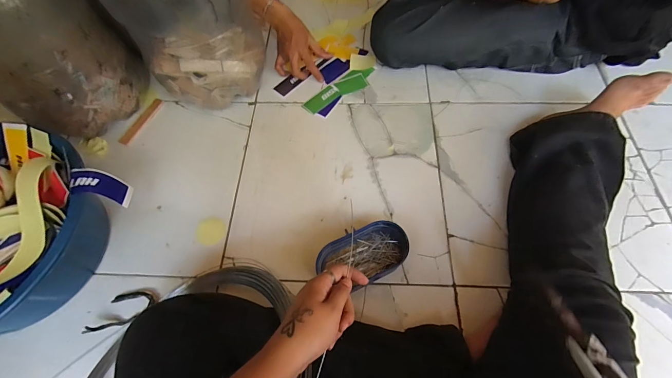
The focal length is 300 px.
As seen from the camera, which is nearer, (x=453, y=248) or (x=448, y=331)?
(x=448, y=331)

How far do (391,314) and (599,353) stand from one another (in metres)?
0.274

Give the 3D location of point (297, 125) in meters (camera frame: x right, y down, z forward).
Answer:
(-0.085, -0.142, 0.677)

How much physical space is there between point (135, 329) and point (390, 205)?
0.429 m

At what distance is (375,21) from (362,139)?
0.862 ft

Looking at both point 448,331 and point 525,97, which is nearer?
point 448,331

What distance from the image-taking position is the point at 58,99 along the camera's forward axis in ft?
1.851

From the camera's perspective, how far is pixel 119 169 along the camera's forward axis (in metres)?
0.623

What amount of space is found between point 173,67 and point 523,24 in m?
0.705

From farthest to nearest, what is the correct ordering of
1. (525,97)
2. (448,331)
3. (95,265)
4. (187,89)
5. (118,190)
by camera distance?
(525,97), (187,89), (95,265), (118,190), (448,331)

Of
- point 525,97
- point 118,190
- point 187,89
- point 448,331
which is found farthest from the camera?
point 525,97

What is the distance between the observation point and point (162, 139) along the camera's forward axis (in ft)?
2.190

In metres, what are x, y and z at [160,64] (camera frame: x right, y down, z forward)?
(-0.341, -0.242, 0.591)

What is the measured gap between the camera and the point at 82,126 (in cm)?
60.5

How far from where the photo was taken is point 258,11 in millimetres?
682

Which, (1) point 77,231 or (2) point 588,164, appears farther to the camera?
(2) point 588,164

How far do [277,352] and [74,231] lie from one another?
380 mm

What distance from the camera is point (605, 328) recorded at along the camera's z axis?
1.078 ft

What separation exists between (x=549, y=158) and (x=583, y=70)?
1.147ft

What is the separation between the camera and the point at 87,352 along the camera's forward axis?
18.56 inches

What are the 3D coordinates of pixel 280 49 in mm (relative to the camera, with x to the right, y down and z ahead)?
(-130, -327, 712)

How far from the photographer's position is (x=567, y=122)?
0.552 m

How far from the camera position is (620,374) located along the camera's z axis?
25.3cm
